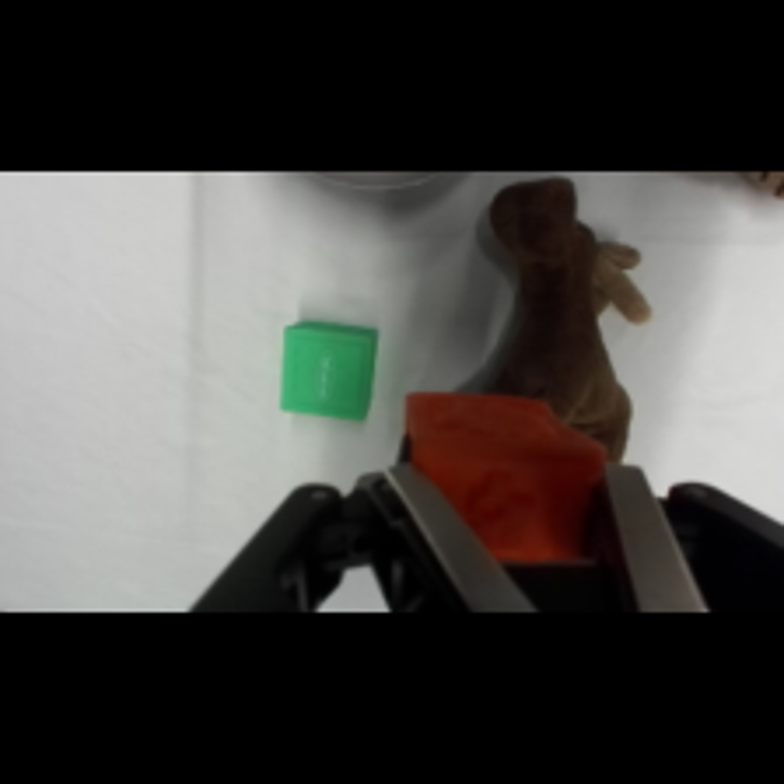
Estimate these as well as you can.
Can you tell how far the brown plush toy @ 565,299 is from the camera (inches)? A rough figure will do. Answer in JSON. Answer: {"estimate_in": 10}
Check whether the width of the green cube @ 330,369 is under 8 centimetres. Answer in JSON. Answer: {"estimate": true}
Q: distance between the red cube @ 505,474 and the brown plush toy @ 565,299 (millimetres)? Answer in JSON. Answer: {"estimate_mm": 174}
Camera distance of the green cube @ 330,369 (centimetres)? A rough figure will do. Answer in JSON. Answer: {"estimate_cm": 26}
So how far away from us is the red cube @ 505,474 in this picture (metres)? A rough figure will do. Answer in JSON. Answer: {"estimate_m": 0.11}
